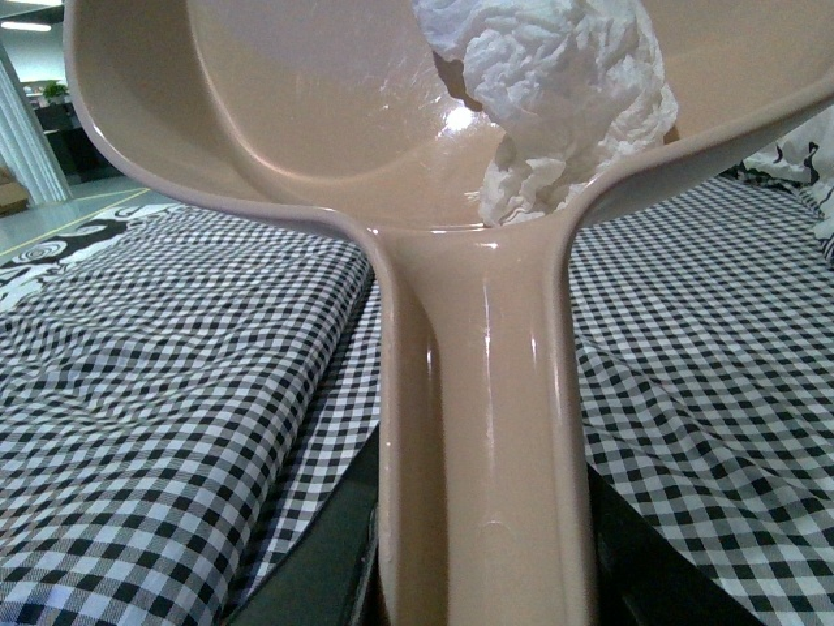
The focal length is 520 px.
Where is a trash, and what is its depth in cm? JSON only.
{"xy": [560, 91], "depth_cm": 12.4}
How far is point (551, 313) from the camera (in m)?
0.078
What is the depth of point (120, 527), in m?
0.069
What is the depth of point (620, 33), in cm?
12.4
